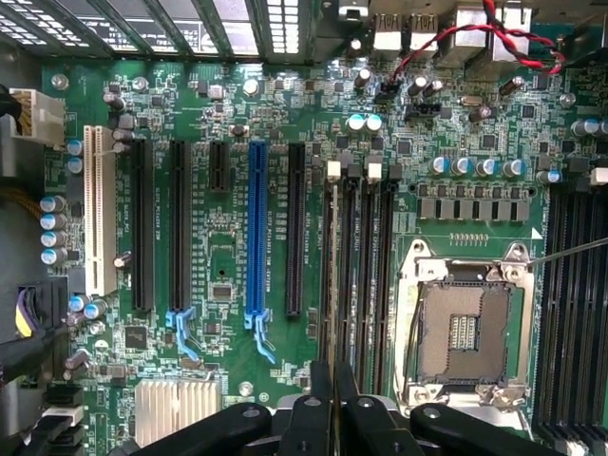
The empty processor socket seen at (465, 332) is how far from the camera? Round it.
21 centimetres

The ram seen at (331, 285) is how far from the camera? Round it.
21 centimetres

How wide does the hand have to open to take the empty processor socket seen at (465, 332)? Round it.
5 centimetres

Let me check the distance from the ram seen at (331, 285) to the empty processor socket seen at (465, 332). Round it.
8 centimetres

